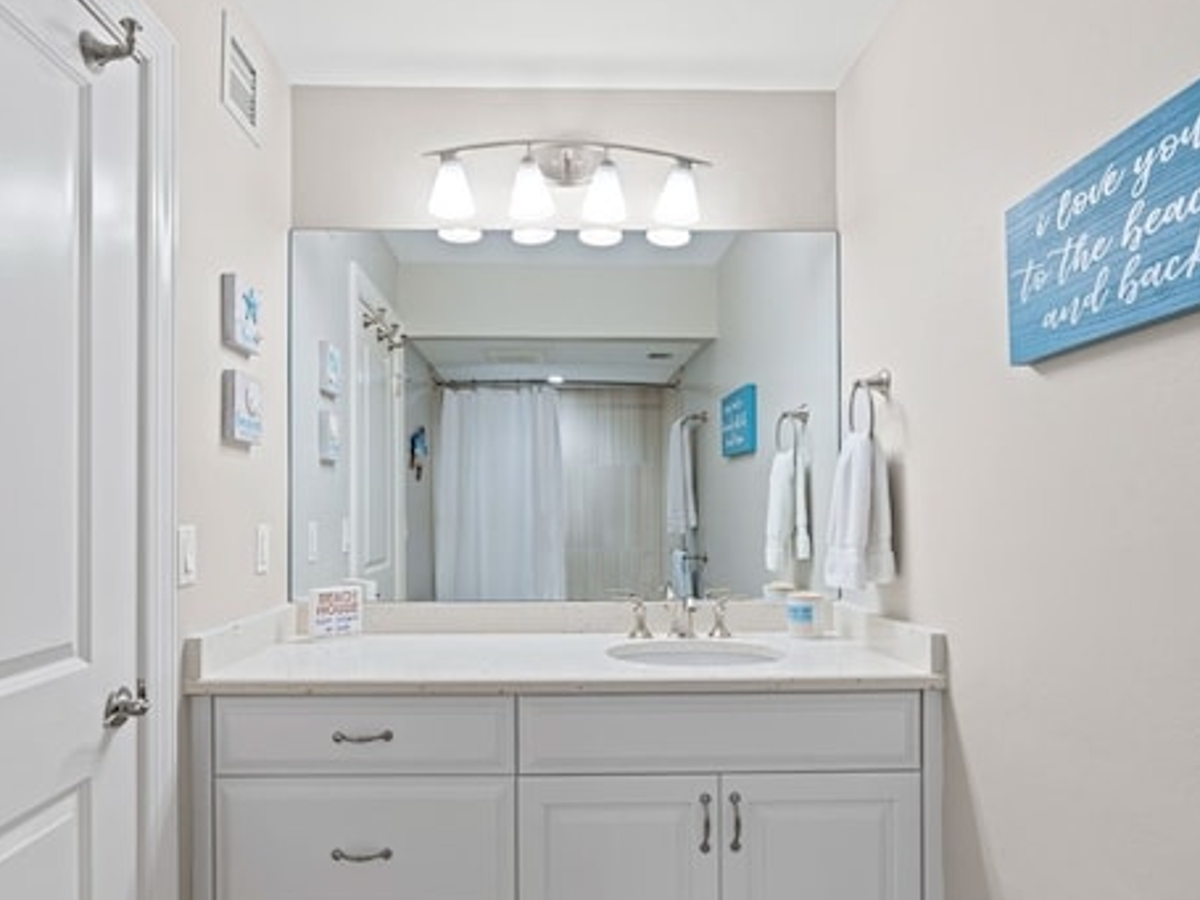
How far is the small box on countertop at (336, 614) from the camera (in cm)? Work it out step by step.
Edges: (308, 606), (363, 606)
Real size ~ 14.3 cm
Apparent size = 363 - 308 = 55 px
Focal length ~ 900 px
Depth = focal length * real size / apparent size = 900 * 14.3 / 55 = 234.0 cm
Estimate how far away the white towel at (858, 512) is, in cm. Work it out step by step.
Edges: (859, 431), (858, 592)
Real size ~ 35.9 cm
Apparent size = sqrt((859 - 858)**2 + (592 - 431)**2) = 161 px
Depth = focal length * real size / apparent size = 900 * 35.9 / 161 = 200.7 cm
